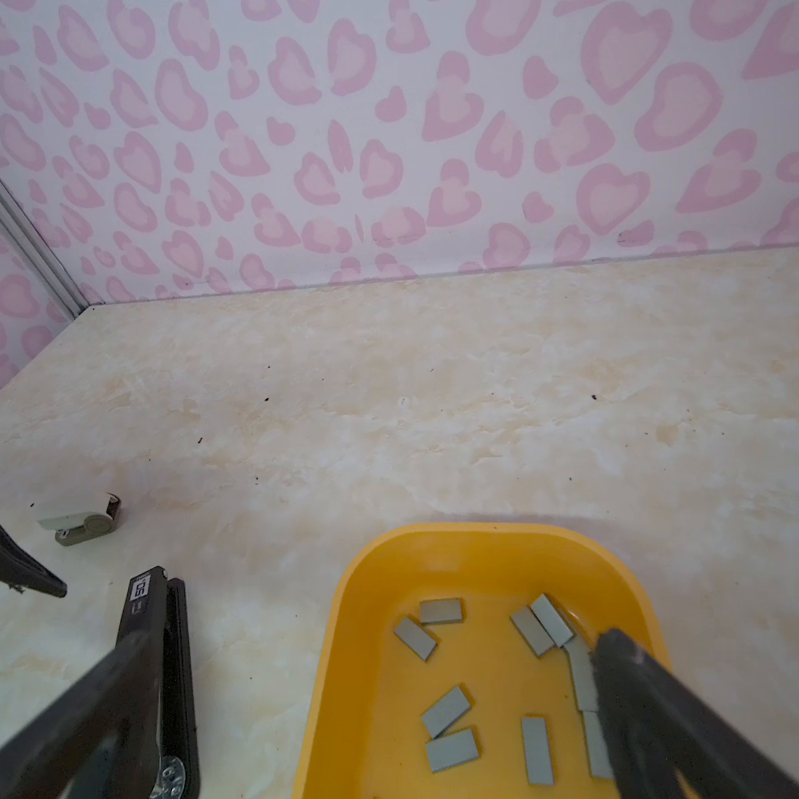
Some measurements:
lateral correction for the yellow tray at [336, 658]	left
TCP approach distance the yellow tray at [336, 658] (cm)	10
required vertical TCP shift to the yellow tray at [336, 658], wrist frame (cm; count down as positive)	+14
